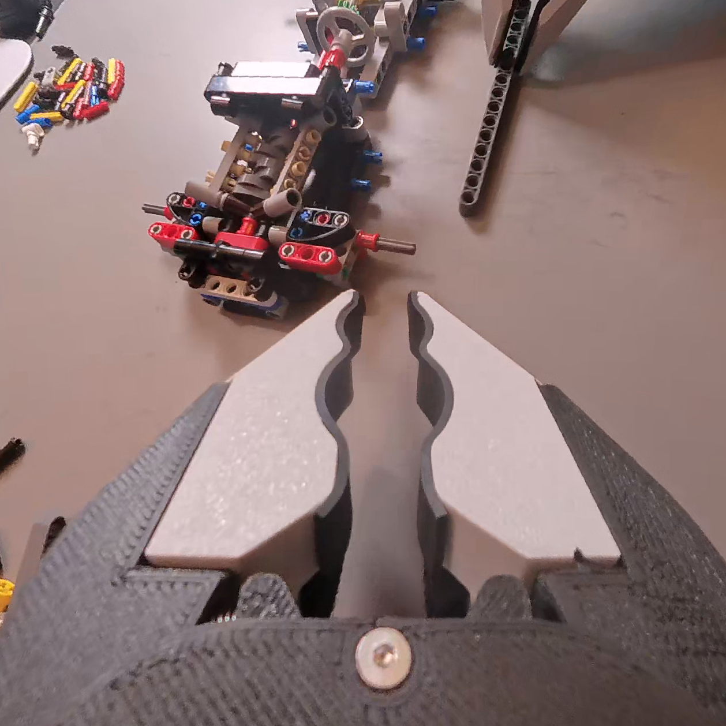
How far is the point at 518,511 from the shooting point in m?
0.070

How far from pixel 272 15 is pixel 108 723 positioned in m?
0.337

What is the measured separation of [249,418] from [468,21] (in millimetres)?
248

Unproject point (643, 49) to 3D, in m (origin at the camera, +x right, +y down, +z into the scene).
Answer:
(0.127, -0.142, 0.195)

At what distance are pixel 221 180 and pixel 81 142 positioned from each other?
0.507 feet

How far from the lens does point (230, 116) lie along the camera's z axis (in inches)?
7.22

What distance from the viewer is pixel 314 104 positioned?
0.559 feet

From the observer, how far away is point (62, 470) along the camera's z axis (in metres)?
0.204

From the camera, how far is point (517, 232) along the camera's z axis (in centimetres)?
18.2

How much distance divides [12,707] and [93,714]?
0.012m

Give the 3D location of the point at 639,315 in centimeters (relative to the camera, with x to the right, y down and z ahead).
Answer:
(9.8, -1.7, 15.9)

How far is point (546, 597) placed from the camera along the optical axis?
62 millimetres

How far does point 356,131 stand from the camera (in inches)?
7.88

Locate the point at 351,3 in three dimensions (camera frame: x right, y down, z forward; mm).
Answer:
(-5, -176, 218)

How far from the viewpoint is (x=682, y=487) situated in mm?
139

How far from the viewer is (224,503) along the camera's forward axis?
0.074 m
